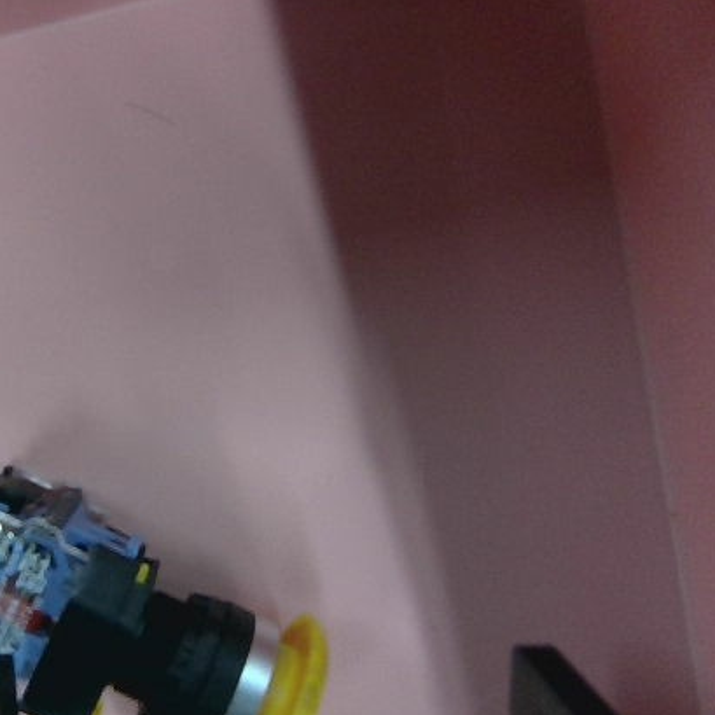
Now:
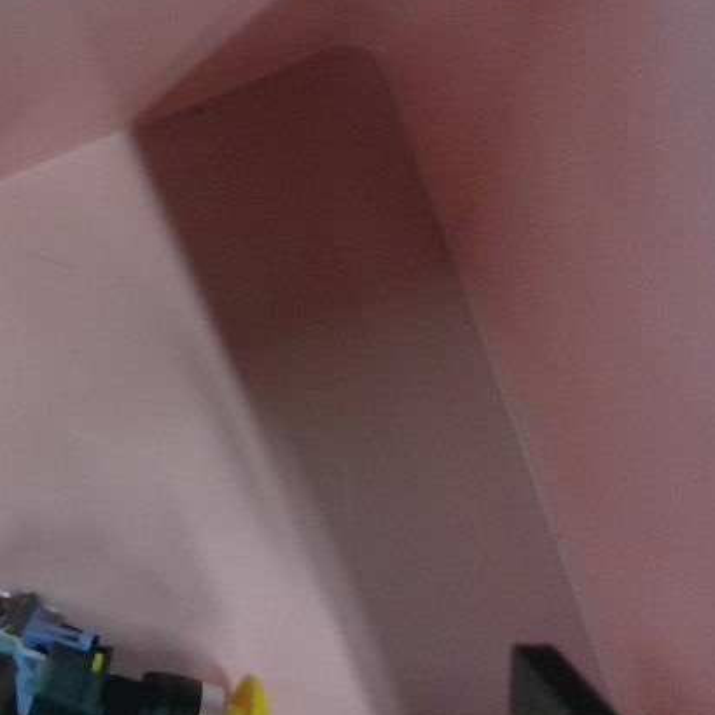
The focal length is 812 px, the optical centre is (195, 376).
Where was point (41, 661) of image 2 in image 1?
[82, 561]
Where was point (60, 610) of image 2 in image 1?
[105, 512]
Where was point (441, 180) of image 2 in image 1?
[622, 79]
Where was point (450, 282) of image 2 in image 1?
[608, 204]
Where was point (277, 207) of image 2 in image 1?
[421, 86]
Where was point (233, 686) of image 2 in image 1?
[287, 622]
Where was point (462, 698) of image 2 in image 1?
hidden
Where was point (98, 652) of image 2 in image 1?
[144, 563]
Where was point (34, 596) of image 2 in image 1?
[78, 492]
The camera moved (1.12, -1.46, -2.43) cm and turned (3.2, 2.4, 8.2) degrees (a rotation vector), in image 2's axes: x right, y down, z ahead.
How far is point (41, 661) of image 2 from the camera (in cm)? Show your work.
Same point in image 1: (82, 561)
Lens distortion: small
With the camera's turn undone = (82, 561) rotated by (-3.2, -2.4, -8.2) degrees = (77, 628)
Disparity in x = 77 - 41 = 36 px
Pixels from centre = 77 - 195 = -118 px
Depth = (focal length · move right - pixels from centre · move ahead) / disparity = (812 · 1.12 - (-118) · (-2.43)) / 36 = (909.44 - 286.74) / 36 = 622.7 / 36 = 17.3 cm
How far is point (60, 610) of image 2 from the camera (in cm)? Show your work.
Same point in image 1: (105, 512)
Lens distortion: small
With the camera's turn undone = (105, 512) rotated by (-3.2, -2.4, -8.2) degrees = (93, 574)
Disparity in y = 574 - 610 = -36 px
Pixels from centre = 574 - 376 = 198 px
Depth = (focal length · move down - pixels from centre · move ahead) / disparity = (812 · (-1.46) - 198 · (-2.43)) / (-36) = (-1185.52 - (-481.14)) / (-36) = -704.38 / (-36) = 19.6 cm
